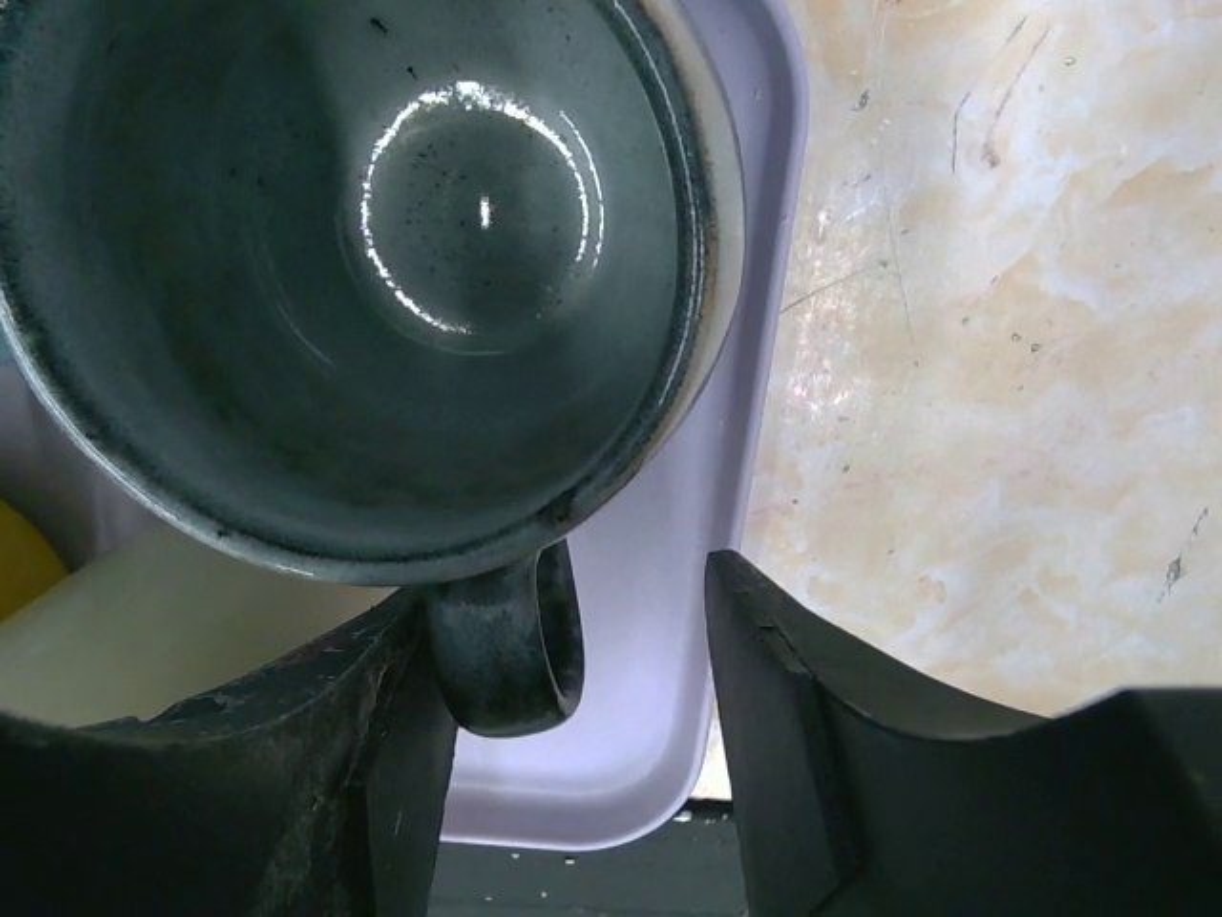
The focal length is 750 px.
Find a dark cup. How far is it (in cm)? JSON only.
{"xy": [371, 277], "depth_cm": 12.7}
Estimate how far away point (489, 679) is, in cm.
10.4
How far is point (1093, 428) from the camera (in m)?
0.177
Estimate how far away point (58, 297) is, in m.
0.084
